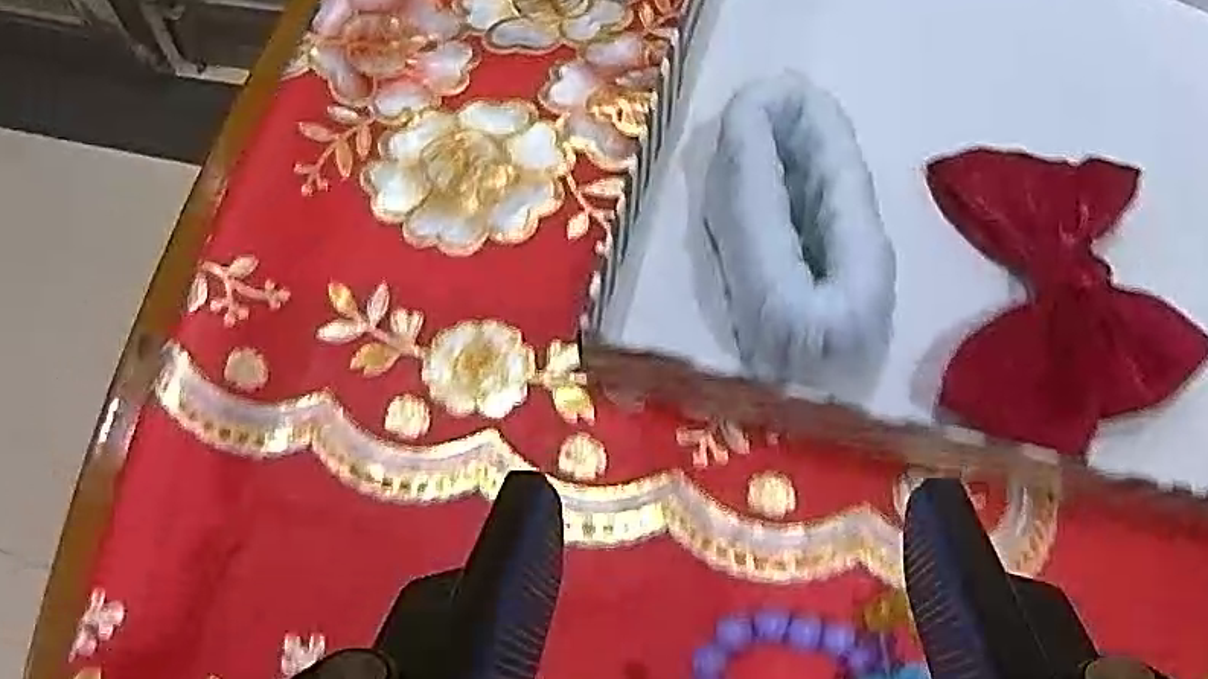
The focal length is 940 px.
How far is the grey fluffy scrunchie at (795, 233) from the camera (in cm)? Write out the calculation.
Physical size ~ 8.9 cm
Edge pixels: (767, 74), (824, 398)
Size in pixels = sqrt((824 - 767)**2 + (398 - 74)**2) = 329 px
Depth = focal length * physical size / size in pixels = 940 * 8.9 / 329 = 25.4 cm
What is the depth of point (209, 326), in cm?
23.9
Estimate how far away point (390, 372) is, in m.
0.252
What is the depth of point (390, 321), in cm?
25.9
